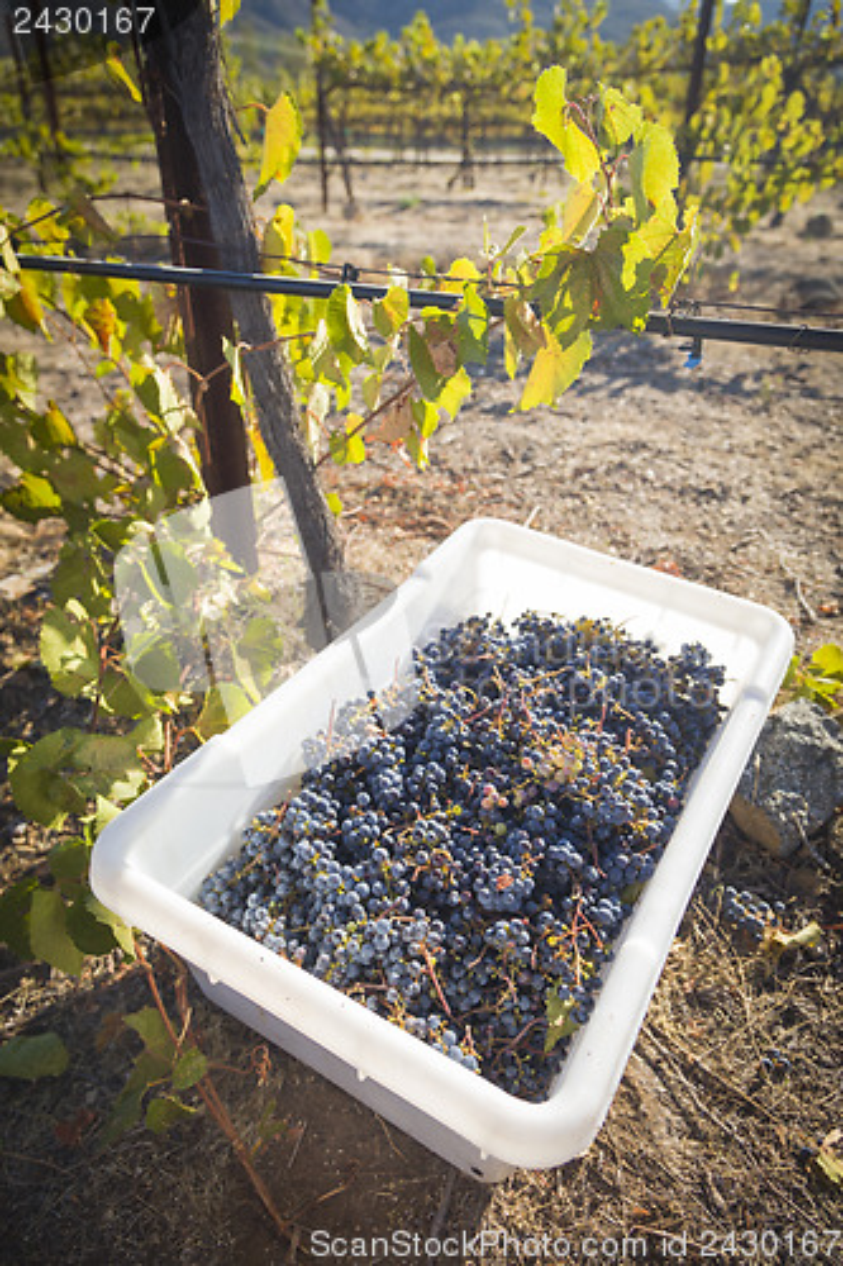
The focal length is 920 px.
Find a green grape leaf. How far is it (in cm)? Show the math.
Position in the image: (563, 125)
Edge pixels: (543, 72), (586, 181)
Size in pixels = √((586 − 543)² + (181 − 72)²) = 117 px
Actual size ≈ 8.4 cm
Distance from the camera = focal length × actual size ÷ size in pixels = 920 × 8.4 ÷ 117 = 66.1 cm
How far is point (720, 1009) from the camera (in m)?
0.954
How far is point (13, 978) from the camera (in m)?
0.979
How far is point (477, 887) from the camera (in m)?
0.822
